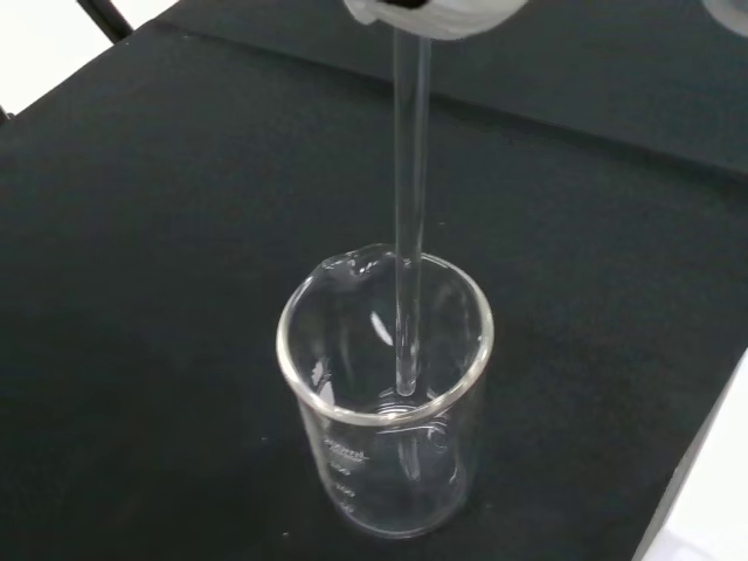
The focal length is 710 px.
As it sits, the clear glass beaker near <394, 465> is 95 mm tall.
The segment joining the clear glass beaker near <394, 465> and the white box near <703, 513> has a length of 90 mm.
